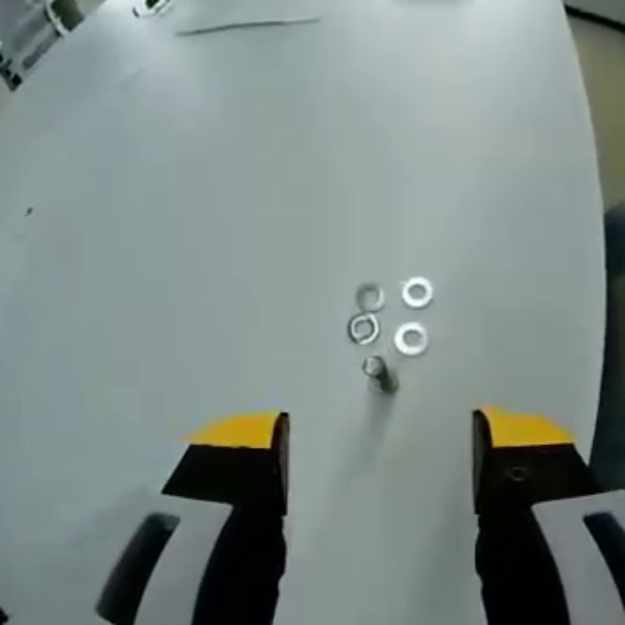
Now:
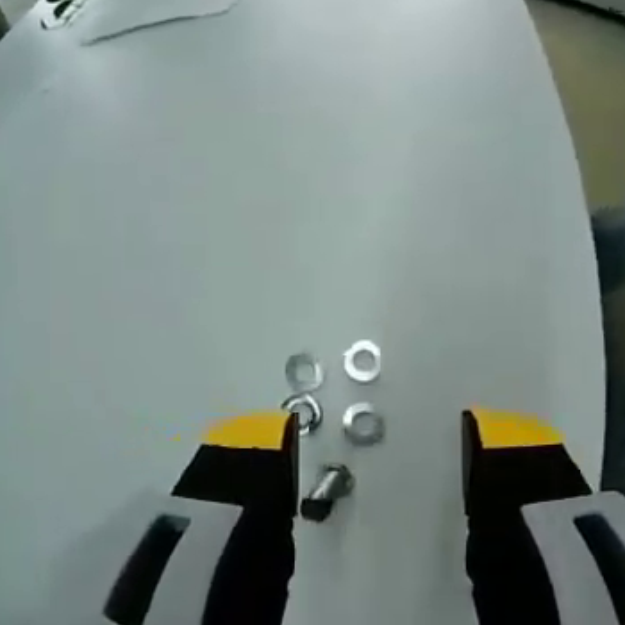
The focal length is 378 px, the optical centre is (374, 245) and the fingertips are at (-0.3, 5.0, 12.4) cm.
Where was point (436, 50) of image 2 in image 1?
[493, 70]
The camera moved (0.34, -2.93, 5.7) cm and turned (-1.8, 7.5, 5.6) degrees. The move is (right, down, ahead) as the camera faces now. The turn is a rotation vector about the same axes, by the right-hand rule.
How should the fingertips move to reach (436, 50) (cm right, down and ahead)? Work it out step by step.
Match in image 1: (493, 70)
Lens distortion: too large to triangulate
Estimated depth ≈ 27.7 cm
Right of the camera ≈ 5.1 cm
Down from the camera ≈ -15.9 cm
From the fingertips = (right, down, depth) - fingertips = (5.1, -15.9, 27.7) - (-0.3, 5.0, 12.4) = (5.4, -20.9, 15.3) cm
Between the fingers? no
